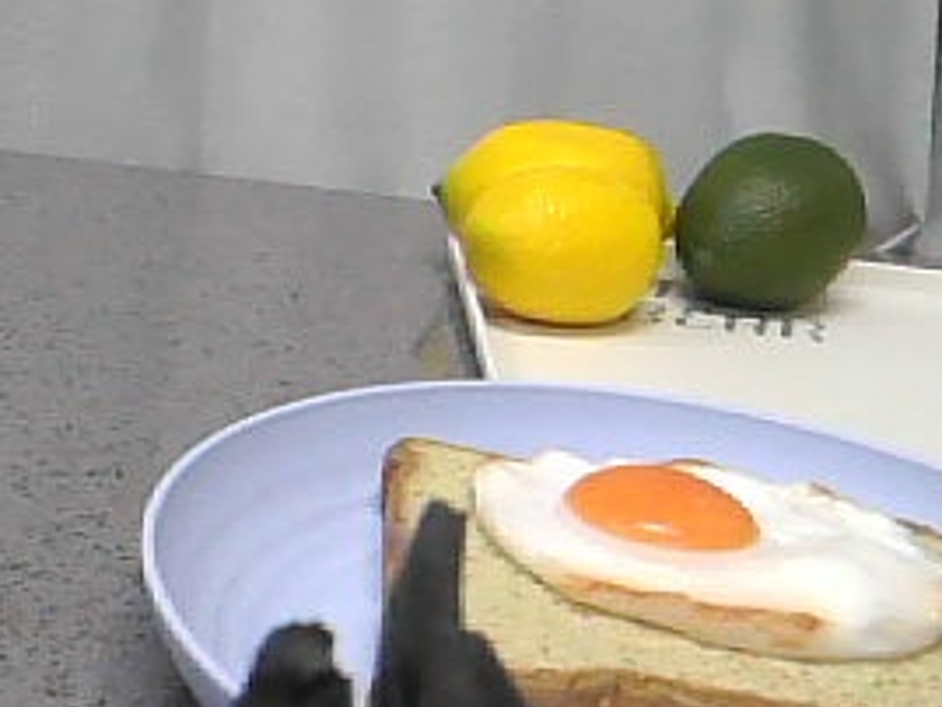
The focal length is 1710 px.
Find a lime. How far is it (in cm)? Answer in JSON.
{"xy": [768, 225], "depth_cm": 63.6}
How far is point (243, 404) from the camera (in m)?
0.50
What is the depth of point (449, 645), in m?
0.11
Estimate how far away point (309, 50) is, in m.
0.78
